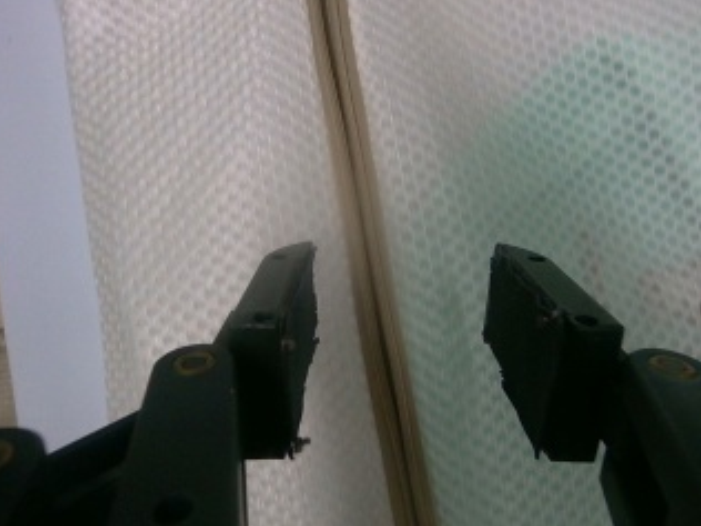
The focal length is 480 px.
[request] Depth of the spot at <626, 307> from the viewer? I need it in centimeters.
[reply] 14.1
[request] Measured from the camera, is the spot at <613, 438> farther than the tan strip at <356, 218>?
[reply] No
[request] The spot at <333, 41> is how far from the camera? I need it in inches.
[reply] 5.9
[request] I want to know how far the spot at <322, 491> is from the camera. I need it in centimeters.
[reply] 14.3
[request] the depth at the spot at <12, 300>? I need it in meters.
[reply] 0.145
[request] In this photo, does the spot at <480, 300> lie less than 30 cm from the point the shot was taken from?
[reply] Yes
